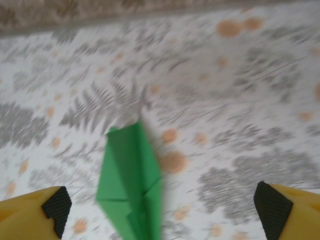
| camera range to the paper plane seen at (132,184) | 254 mm |
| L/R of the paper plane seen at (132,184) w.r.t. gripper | Left |
